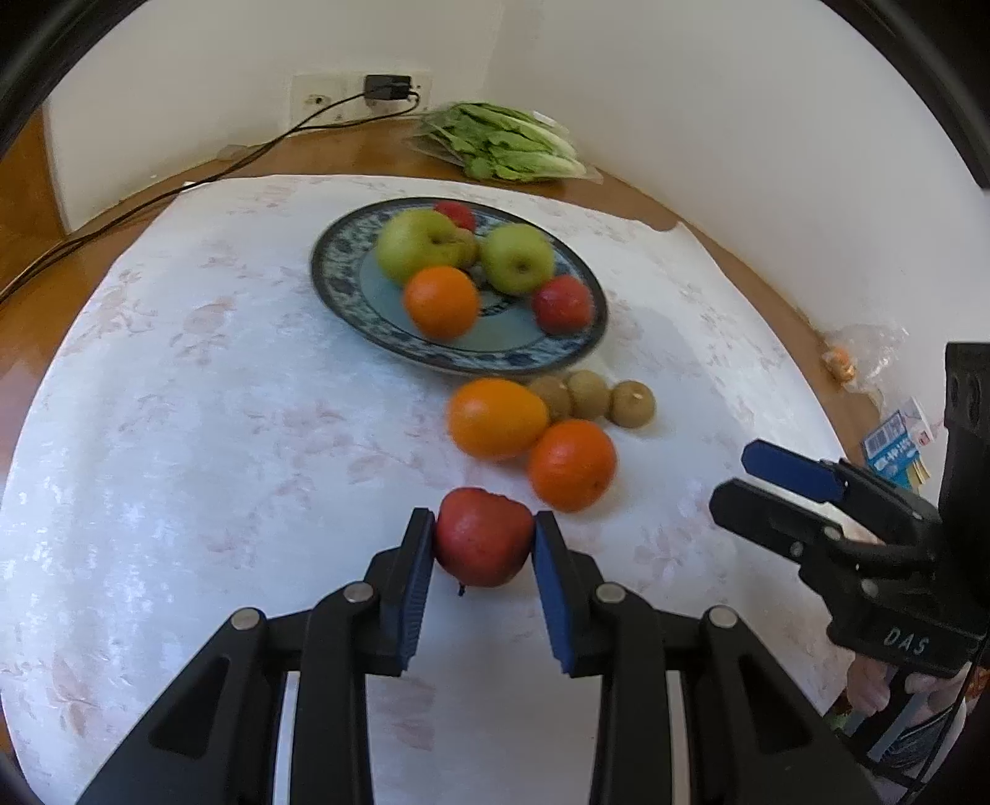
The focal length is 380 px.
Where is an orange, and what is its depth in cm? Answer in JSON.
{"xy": [496, 417], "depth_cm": 13.7}
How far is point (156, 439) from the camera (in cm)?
11.9
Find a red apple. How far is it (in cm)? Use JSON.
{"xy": [482, 543], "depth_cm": 10.3}
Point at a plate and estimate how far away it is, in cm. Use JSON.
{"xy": [507, 345], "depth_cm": 19.2}
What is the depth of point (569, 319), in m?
0.19
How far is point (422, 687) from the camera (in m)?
0.10
